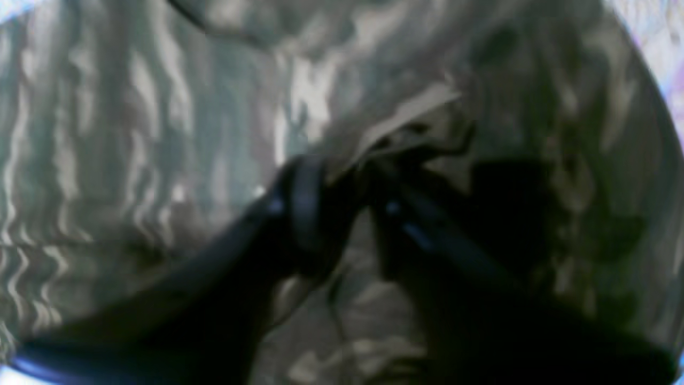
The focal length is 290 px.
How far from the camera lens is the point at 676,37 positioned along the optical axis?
115 millimetres
